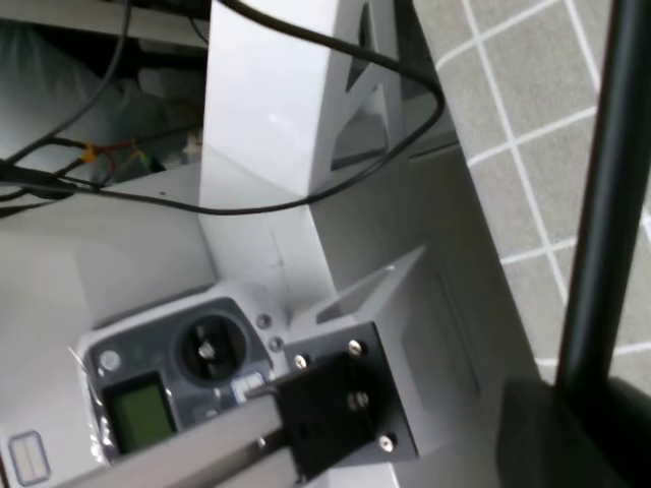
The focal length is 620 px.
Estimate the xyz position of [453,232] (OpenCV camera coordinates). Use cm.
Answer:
(13.5, -2.9, 60.8)

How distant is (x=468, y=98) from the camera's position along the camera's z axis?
28.7 centimetres

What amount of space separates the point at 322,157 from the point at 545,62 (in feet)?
0.733

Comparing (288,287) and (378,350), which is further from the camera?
(288,287)

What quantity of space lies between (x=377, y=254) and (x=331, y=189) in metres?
0.071

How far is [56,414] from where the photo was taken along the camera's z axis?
0.541 meters

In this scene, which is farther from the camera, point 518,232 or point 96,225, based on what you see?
point 96,225

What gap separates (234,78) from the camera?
0.441 meters

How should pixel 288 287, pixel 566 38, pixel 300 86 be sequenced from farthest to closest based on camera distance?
1. pixel 288 287
2. pixel 300 86
3. pixel 566 38

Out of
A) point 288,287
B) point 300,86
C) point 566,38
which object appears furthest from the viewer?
point 288,287

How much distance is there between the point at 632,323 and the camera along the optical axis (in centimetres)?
25.5

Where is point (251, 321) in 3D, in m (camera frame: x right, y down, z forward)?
(-0.048, 0.045, 0.467)

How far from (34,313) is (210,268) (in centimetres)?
16.0

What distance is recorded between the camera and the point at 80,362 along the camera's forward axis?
0.479 m

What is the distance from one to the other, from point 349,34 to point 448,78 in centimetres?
10.3

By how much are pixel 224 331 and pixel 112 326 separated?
0.289 feet

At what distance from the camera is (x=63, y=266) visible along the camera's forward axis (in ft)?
1.846

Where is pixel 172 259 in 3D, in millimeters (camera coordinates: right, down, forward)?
(-139, -2, 605)

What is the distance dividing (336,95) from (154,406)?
0.271 meters

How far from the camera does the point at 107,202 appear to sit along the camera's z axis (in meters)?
0.587

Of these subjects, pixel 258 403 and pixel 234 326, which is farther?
pixel 234 326

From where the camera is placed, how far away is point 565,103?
259 millimetres

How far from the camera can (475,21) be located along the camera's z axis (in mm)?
279
